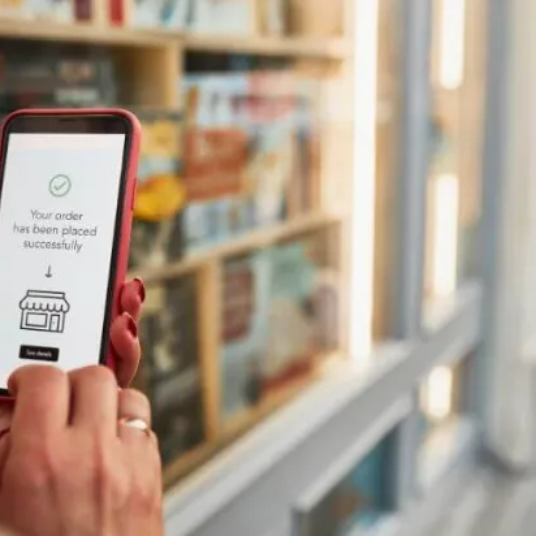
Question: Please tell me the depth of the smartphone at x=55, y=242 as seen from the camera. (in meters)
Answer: 0.694 m

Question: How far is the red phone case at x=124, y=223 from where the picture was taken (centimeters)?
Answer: 68.3 cm

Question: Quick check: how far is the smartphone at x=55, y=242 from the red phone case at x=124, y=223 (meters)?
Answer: 0.037 m

